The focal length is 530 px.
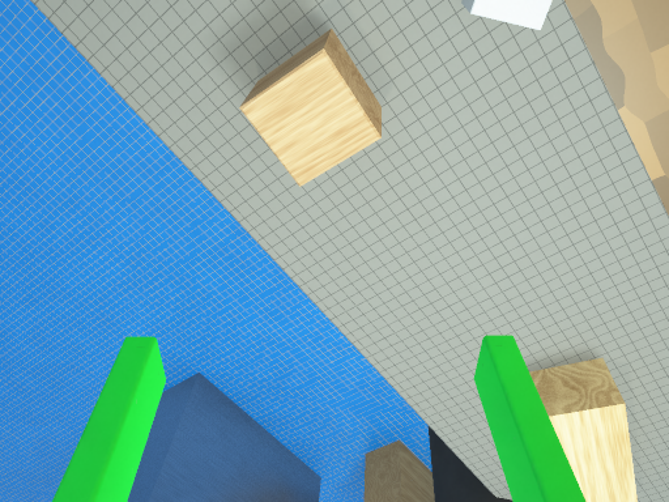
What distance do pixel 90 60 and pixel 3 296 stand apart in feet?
4.011

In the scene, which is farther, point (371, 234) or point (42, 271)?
point (42, 271)

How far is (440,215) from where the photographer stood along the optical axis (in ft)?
1.045

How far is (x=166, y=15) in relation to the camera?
0.881ft

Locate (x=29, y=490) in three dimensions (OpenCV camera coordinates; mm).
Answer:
(-994, 781, 1737)

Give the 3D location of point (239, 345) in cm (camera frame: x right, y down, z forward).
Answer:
(-23.4, 23.4, 131.7)

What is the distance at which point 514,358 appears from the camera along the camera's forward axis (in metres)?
0.115

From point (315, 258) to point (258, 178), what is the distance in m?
0.064

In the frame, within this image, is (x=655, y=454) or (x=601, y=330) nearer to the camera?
(x=601, y=330)

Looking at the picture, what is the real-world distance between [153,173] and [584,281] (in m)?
0.923

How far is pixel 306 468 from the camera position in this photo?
1.540m

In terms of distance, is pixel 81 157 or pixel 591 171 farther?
pixel 81 157

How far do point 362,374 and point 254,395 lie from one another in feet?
0.987

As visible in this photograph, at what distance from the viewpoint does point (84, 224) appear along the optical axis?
3.790 ft

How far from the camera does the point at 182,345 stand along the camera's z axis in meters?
1.331

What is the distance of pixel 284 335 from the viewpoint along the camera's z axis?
128.7 cm

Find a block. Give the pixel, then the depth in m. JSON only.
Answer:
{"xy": [314, 109], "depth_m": 0.241}

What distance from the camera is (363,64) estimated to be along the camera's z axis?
275mm
